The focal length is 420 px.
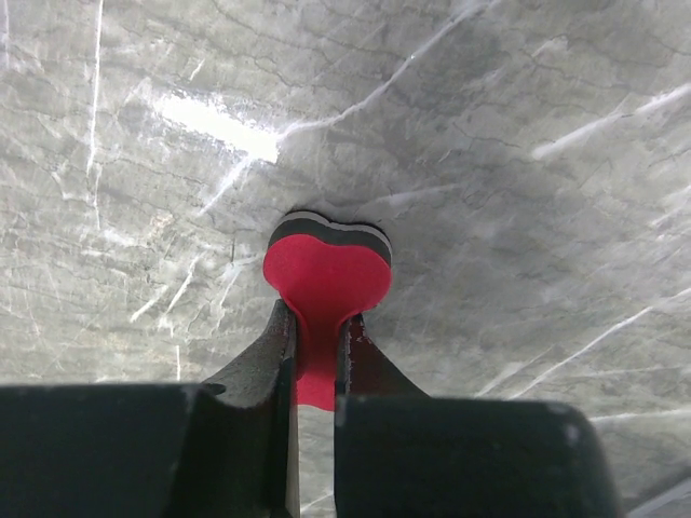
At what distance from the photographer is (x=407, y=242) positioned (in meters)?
0.14

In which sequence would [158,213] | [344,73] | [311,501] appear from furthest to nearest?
[311,501]
[158,213]
[344,73]

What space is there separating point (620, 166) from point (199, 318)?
5.83 inches

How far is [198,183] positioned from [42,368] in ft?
0.38

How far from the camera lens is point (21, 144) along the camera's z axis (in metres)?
0.12

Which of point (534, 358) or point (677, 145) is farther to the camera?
point (534, 358)

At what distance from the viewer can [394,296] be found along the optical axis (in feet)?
0.49

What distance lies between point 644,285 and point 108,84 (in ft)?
0.59

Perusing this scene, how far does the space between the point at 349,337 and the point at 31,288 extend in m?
0.12

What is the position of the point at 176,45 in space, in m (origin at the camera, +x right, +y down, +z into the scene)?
(-0.043, -0.056, 0.109)

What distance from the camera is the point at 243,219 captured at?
0.443ft

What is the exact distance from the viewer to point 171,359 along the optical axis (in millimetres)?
169

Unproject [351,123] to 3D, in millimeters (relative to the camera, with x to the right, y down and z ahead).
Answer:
(2, -39, 118)

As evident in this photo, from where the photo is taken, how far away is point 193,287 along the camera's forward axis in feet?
0.49

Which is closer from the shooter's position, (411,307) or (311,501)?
(411,307)

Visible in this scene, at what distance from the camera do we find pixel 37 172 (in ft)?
0.42

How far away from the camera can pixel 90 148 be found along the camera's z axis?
4.87 inches

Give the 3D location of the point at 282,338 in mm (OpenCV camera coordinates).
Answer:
(-16, 20, 110)

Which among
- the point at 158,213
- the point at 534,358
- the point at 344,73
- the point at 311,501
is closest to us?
the point at 344,73

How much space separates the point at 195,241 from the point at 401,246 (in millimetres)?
68

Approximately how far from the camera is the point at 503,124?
0.12m

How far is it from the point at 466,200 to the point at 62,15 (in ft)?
0.39

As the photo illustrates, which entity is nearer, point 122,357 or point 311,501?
point 122,357
